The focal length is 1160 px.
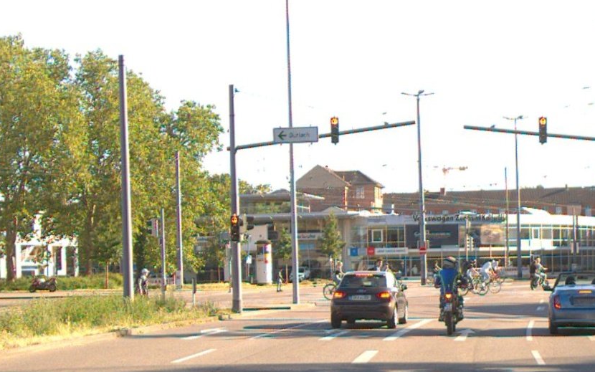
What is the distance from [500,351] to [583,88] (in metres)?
19.7

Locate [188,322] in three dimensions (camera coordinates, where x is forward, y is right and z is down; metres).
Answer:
(30.70, -2.89, 3.46)

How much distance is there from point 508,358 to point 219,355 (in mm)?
5038

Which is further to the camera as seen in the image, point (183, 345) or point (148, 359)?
point (183, 345)

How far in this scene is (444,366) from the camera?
18122mm

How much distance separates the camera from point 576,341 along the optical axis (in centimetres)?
2357

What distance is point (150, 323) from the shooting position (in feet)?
95.8

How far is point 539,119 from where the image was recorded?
37968mm

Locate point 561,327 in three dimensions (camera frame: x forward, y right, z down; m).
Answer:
(29.15, 6.77, 3.44)

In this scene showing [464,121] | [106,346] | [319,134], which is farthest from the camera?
[464,121]

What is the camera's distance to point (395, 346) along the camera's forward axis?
887 inches

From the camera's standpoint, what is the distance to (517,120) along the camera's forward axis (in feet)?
126

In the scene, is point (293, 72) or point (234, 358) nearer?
point (234, 358)

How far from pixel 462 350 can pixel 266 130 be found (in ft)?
60.5

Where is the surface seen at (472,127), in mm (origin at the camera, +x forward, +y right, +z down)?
(38367, 5816, -1841)

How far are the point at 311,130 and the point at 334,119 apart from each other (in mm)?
841

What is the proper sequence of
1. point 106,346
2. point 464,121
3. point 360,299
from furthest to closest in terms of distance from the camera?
point 464,121
point 360,299
point 106,346

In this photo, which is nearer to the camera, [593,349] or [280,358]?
[280,358]

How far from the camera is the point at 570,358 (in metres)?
19.1

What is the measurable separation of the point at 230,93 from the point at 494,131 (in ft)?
29.1

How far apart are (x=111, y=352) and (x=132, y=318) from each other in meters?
7.28

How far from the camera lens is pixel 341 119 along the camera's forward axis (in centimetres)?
3878

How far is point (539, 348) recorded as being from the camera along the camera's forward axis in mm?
21712
